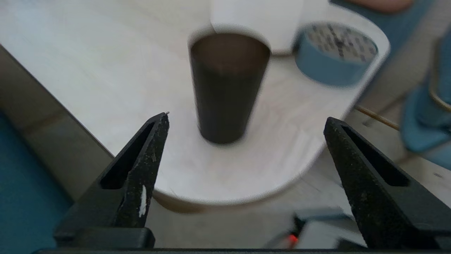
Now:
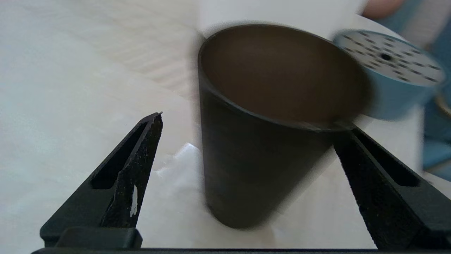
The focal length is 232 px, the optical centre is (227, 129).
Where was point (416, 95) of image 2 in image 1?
[350, 70]
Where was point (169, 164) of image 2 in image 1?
[179, 102]
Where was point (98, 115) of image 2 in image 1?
[139, 74]
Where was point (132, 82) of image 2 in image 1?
[161, 56]
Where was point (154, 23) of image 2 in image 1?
[179, 15]
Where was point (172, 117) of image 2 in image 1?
[184, 78]
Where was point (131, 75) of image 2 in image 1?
[160, 51]
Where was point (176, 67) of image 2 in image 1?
hidden
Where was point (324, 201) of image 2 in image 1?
[270, 128]
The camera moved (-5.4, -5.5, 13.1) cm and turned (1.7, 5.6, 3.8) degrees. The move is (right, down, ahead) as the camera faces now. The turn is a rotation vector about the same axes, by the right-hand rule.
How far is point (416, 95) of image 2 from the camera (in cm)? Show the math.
Match in image 1: (350, 70)
Lens distortion: small
With the camera's turn undone = (350, 70) rotated by (-1.7, -5.6, -3.8) degrees = (318, 73)
Parallax in x = 318 - 416 = -98 px
Pixels from centre = 318 - 227 = 91 px
Depth = (focal length · move right - pixels from centre · move ahead) / parallax = (232 · (-5.4) - 91 · 13.1) / (-98) = (-1252.8 - 1192.1) / (-98) = -2444.9 / (-98) = 24.9 cm
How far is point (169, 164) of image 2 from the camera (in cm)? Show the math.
Match in image 1: (179, 102)
Lens distortion: small
With the camera's turn undone = (179, 102) rotated by (-1.7, -5.6, -3.8) degrees = (153, 112)
Parallax in y = 112 - 164 = -52 px
Pixels from centre = 112 - 129 = -17 px
Depth = (focal length · move down - pixels from centre · move ahead) / parallax = (232 · (-5.5) - (-17) · 13.1) / (-52) = (-1276 - (-222.7)) / (-52) = -1053.3 / (-52) = 20.3 cm
